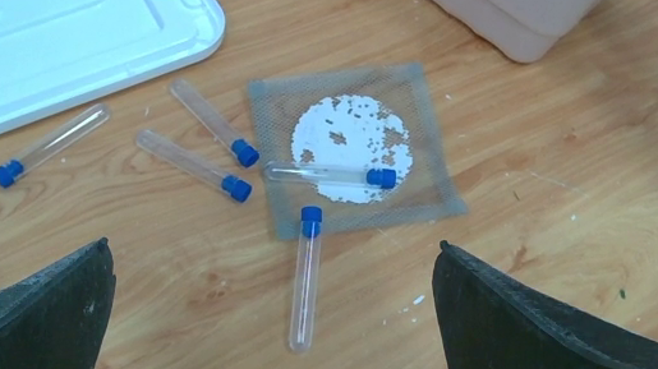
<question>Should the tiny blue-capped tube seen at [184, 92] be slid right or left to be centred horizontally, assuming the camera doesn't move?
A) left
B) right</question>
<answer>B</answer>
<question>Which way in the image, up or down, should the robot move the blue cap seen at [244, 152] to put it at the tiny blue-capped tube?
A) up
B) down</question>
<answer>A</answer>
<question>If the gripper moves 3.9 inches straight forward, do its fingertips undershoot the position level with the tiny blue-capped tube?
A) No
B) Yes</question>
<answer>B</answer>
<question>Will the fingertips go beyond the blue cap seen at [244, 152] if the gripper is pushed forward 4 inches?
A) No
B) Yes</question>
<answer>A</answer>
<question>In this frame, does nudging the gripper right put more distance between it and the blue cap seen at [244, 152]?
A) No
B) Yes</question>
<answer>B</answer>
